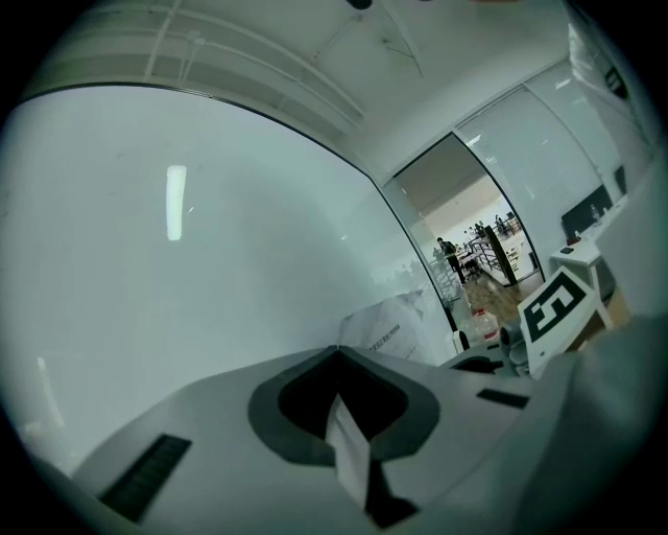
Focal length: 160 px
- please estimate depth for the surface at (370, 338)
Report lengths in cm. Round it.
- 14 cm
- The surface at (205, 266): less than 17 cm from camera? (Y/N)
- Y
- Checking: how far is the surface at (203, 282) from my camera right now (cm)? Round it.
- 7 cm
